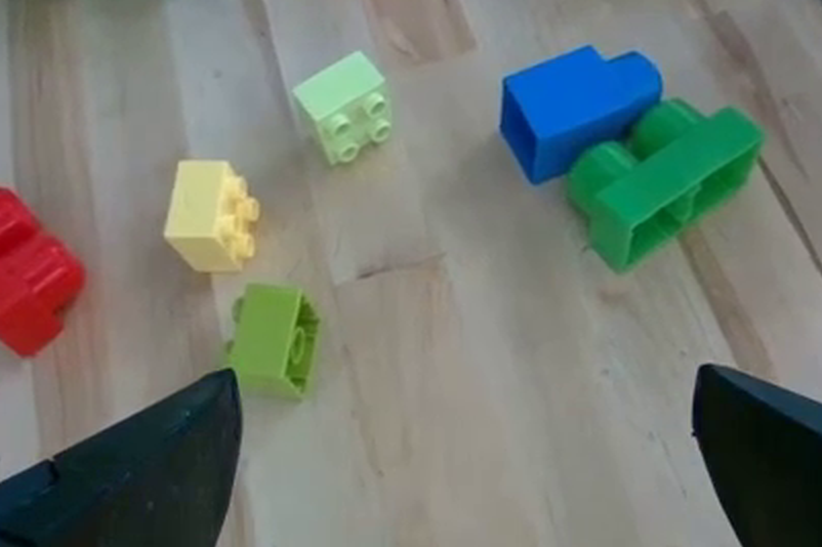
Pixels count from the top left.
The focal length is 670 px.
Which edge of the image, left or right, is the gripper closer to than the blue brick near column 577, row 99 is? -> Left
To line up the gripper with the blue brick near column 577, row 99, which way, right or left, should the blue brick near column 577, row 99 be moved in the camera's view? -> Left
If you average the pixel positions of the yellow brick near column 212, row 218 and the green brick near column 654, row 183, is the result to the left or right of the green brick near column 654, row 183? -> Left
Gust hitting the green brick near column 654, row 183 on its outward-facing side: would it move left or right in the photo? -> Left
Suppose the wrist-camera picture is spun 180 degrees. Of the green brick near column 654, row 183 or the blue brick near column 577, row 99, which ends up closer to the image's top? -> The green brick
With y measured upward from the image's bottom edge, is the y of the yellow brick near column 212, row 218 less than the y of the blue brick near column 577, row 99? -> Yes
